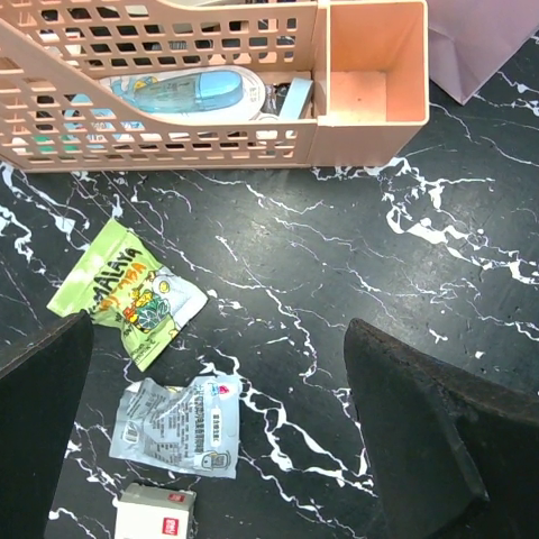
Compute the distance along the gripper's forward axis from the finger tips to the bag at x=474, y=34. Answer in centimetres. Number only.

24

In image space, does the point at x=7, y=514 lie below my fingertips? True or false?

true

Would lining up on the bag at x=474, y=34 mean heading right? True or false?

true

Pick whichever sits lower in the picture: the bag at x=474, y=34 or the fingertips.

the fingertips

